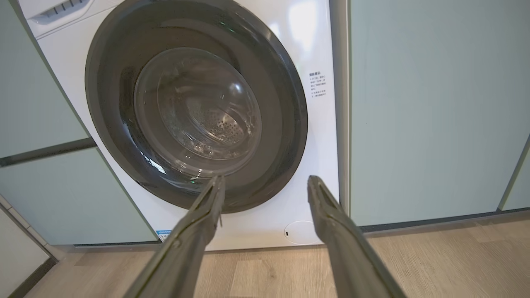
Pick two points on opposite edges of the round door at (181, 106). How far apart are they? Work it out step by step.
Actual size ≈ 46.3 cm
Endpoints: (88, 106), (306, 106)
Size in pixels = 306 - 88 = 218 px
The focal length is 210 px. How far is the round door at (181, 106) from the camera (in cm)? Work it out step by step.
Depth = focal length * actual size / size in pixels = 210 * 46.3 / 218 = 44.6 cm
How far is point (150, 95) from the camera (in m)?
0.46
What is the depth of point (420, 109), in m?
0.42
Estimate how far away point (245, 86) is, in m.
0.42
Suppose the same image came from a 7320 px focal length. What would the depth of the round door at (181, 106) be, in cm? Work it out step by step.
Depth = focal length * actual size / size in pixels = 7320 * 46.3 / 218 = 1554.7 cm
